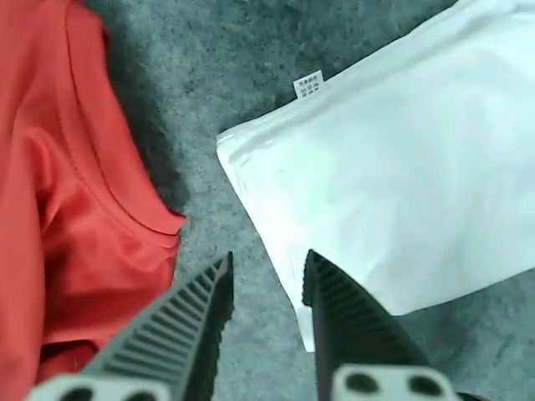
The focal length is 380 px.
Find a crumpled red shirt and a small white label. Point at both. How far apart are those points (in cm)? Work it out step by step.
Crumpled red shirt: pixel (68, 210), depth ≈ 15.0 cm
Small white label: pixel (309, 83), depth ≈ 16.6 cm
Offset in the image plane ≈ 11.1 cm
Depth offset = 16.6 − 15.0 = 1.6 cm
Total distance = √(offset in the image plane² + depth offset²) = √(11.1² + 1.6²) = 11.2 cm
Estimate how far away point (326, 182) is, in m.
0.185
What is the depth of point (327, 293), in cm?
10.6
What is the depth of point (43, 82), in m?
0.144
